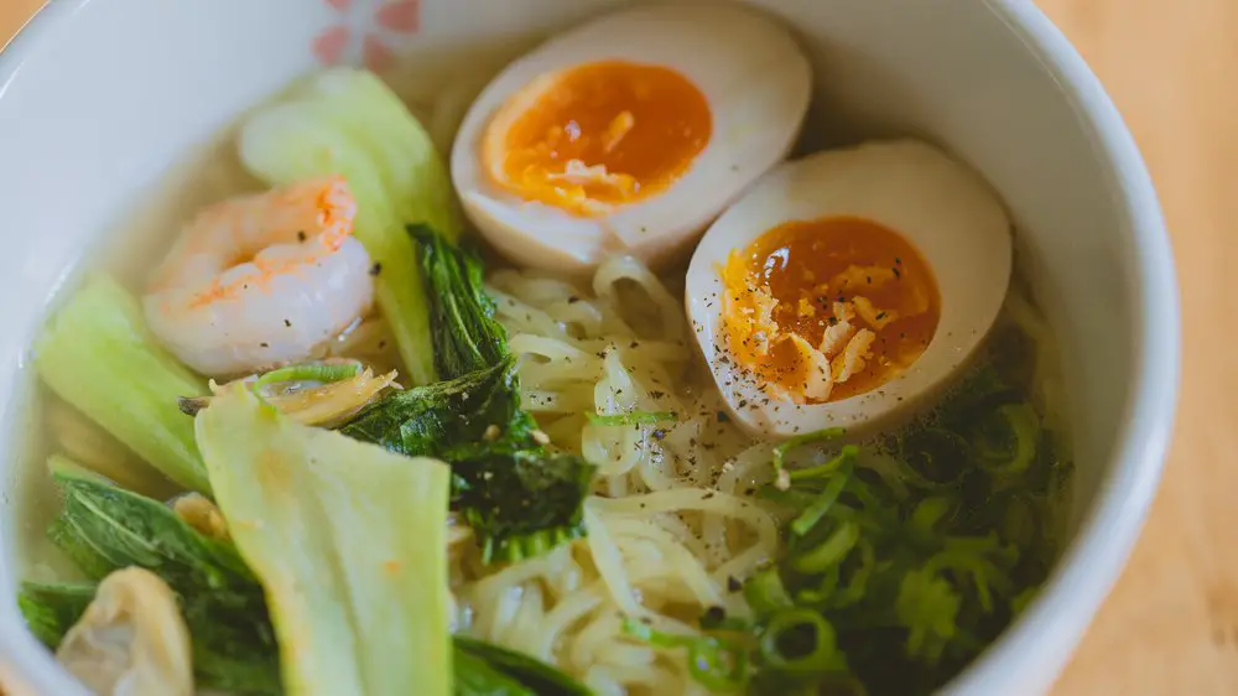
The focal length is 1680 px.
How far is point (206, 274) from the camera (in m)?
0.275
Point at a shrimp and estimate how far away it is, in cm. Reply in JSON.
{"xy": [261, 280], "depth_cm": 26.9}
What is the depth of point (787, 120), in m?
0.285
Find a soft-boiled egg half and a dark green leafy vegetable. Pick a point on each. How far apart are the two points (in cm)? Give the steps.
Soft-boiled egg half: at (849, 286), depth ≈ 27.0 cm
Dark green leafy vegetable: at (479, 421), depth ≈ 25.4 cm
Gap across the image ≈ 6.2 cm
Depth gap = 27.0 - 25.4 = 1.6 cm
Distance = sqrt(gap across the image^2 + depth gap^2) = sqrt(6.2^2 + 1.6^2) = 6.4 cm
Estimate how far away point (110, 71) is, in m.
0.271
